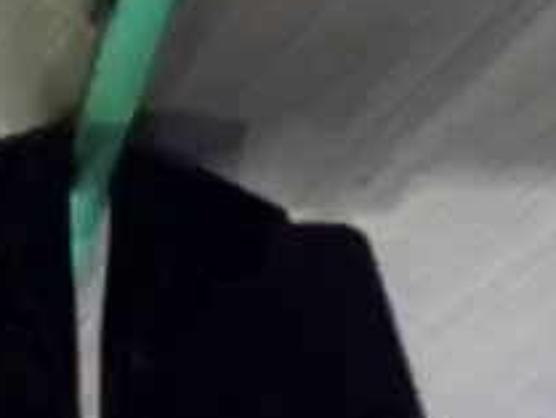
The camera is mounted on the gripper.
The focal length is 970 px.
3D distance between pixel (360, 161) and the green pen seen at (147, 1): 6.1 centimeters
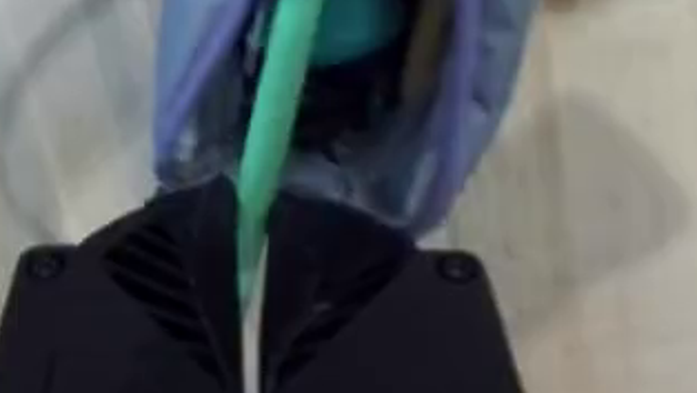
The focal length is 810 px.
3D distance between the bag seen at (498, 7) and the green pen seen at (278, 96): 5.5 centimeters
